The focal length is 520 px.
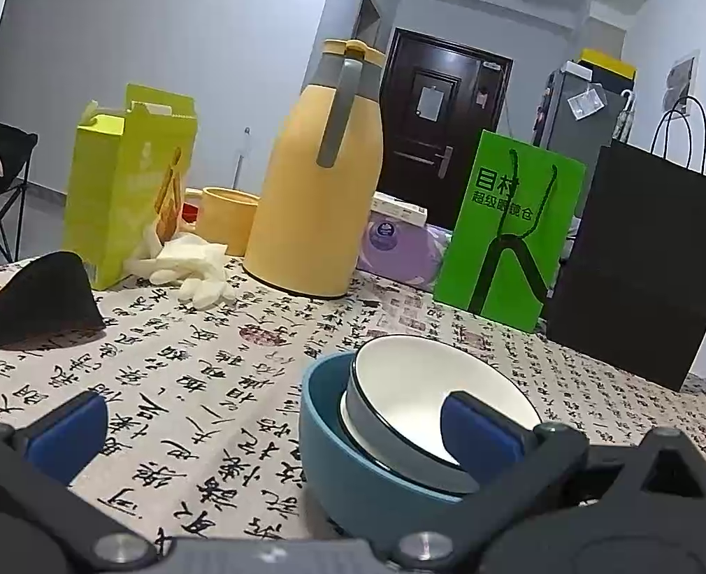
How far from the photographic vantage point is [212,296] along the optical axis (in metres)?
0.533

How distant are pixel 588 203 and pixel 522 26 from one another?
14.529 feet

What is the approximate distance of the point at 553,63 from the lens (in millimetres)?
4366

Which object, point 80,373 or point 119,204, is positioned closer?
point 80,373

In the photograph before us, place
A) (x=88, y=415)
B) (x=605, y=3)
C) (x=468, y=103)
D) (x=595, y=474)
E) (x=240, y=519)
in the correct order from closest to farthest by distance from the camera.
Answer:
1. (x=595, y=474)
2. (x=88, y=415)
3. (x=240, y=519)
4. (x=605, y=3)
5. (x=468, y=103)

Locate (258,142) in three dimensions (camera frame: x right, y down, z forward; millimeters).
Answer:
(-556, -875, 3044)

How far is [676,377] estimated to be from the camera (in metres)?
0.742

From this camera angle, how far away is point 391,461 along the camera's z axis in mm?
239

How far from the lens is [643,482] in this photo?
0.077 metres

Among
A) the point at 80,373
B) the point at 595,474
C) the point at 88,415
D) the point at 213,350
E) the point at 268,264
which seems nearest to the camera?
the point at 595,474

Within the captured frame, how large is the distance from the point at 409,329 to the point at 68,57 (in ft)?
11.507

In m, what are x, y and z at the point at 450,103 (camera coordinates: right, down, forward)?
(0.963, -1.722, 4.713)

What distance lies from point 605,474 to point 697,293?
0.810 m

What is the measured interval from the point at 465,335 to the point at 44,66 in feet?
12.078

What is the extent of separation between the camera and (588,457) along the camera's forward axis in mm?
91

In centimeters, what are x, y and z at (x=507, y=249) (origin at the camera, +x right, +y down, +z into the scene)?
(24.4, -5.6, 80.1)

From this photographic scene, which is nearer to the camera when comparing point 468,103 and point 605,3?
point 605,3

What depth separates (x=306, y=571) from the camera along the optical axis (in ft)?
0.187

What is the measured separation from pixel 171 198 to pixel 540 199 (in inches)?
21.40

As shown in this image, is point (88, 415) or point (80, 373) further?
point (80, 373)

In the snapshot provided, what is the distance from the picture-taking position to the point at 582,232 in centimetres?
77.4

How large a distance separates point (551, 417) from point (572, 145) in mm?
3053

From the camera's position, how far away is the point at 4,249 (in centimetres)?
231.7
